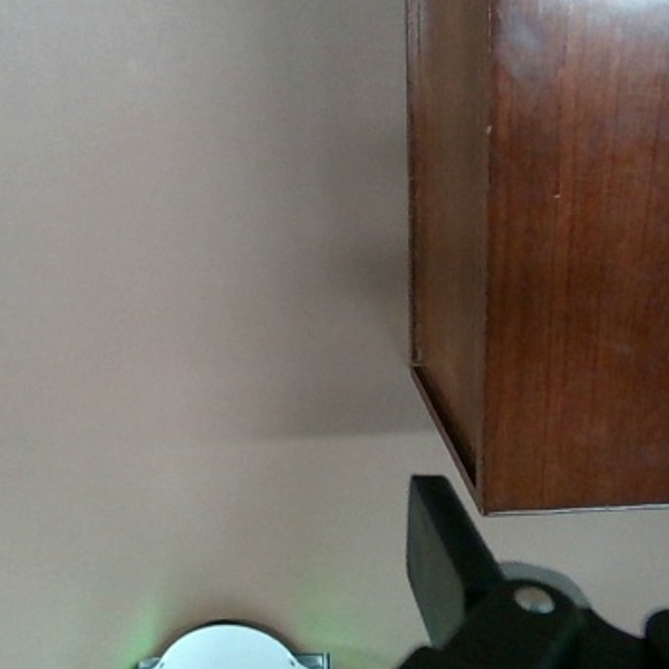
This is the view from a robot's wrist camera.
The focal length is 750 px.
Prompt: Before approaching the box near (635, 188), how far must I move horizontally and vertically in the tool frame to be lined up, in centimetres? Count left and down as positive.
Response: [-22.3, -6.6]

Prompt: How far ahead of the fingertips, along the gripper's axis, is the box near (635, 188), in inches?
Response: 9.3

